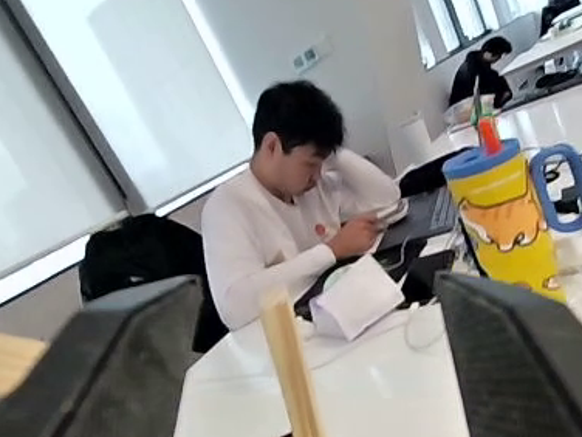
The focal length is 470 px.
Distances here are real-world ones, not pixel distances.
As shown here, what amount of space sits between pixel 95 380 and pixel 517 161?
501 millimetres

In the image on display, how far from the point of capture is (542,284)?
50.8 cm

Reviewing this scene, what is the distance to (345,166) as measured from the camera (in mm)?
1328

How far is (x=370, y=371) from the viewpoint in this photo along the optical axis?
59.3cm

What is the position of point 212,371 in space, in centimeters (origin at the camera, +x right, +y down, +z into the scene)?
(-14.1, 27.5, 82.3)

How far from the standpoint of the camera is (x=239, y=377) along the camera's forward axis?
0.746 m

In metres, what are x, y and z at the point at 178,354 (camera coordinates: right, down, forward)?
(-0.022, 0.026, 0.089)

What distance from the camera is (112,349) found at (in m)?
0.066

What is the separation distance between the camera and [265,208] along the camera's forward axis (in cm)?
117.9

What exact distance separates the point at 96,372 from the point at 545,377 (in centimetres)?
6.0

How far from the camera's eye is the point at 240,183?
3.913ft

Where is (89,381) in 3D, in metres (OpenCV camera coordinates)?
(-0.027, 0.022, 0.061)

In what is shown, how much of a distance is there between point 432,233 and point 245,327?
0.429m

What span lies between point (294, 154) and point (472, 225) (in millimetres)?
656

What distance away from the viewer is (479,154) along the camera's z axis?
514mm

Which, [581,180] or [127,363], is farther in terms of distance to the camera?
[581,180]

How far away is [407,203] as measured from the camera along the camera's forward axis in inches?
49.18

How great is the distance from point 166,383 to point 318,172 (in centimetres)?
110.3

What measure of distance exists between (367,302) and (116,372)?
662mm

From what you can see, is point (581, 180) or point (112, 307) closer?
point (112, 307)
